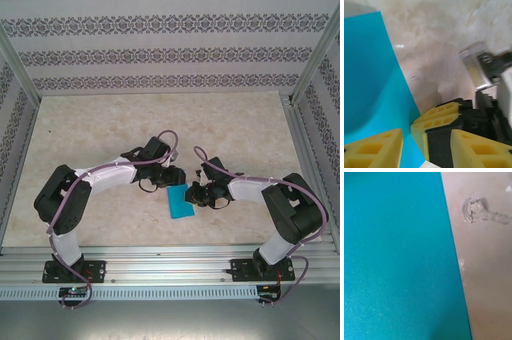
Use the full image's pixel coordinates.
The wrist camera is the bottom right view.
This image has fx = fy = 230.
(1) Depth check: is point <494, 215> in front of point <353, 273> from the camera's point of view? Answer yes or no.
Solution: yes
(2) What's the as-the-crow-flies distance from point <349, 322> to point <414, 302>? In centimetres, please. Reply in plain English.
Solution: The distance is about 4.8 centimetres.
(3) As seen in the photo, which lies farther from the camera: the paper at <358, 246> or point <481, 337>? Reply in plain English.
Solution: Looks like the paper at <358, 246>.
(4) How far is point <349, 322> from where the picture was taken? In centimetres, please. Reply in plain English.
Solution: Point <349, 322> sits about 11.6 centimetres away.
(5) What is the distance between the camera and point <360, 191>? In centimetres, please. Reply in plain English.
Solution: Estimated at 8.7 centimetres.
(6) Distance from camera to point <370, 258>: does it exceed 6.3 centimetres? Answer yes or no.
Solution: yes
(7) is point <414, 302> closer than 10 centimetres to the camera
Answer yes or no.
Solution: yes
